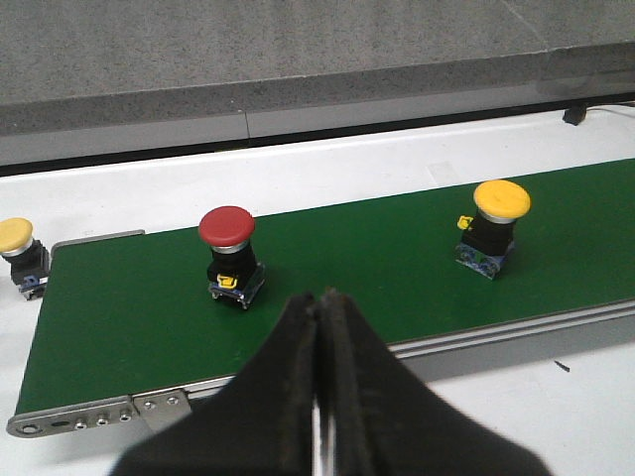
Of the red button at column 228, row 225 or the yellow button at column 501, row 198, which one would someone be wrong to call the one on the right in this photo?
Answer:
the red button
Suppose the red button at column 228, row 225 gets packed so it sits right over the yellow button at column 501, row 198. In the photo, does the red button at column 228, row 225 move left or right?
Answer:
right
